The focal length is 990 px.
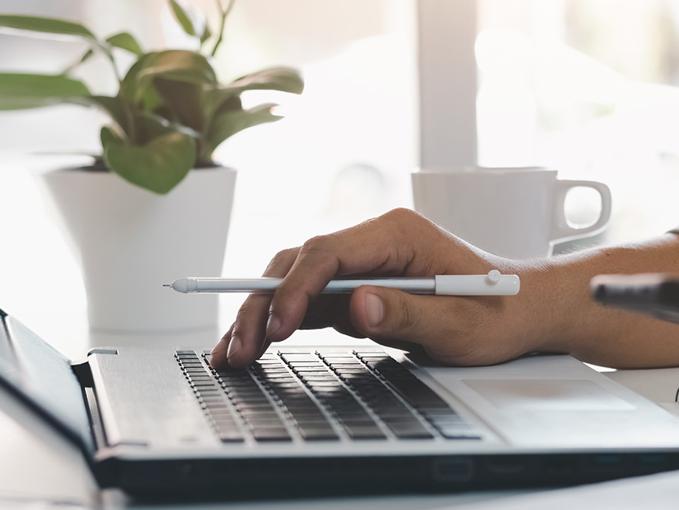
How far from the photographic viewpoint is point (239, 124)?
82cm

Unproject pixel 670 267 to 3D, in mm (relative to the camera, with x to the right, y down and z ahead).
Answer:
(218, 8, 663)

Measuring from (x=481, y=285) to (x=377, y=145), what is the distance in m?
0.87

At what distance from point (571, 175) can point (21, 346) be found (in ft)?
3.77

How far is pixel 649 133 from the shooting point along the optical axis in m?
1.55

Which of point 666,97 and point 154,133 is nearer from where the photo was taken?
point 154,133

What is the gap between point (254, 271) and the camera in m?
1.38

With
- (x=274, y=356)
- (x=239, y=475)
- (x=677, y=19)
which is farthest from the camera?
(x=677, y=19)

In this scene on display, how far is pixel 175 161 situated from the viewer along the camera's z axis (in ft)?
2.40

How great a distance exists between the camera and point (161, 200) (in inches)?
30.3

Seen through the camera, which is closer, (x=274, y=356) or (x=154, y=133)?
(x=274, y=356)

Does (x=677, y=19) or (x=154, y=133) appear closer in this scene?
(x=154, y=133)

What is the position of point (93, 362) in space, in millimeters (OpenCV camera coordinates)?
(-128, 56, 512)

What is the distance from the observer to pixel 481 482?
1.13ft

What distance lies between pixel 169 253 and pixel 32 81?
173 millimetres

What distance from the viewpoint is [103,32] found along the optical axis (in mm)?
1351

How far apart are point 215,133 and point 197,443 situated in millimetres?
525

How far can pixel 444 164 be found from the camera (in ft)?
4.41

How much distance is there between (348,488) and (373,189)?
1113 mm

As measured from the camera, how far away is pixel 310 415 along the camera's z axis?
0.38 meters

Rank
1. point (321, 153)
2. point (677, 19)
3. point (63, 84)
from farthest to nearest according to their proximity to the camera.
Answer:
point (677, 19)
point (321, 153)
point (63, 84)

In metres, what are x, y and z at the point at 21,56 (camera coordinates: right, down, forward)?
(-0.44, -0.27, 1.34)

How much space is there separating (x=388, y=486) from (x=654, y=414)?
126mm
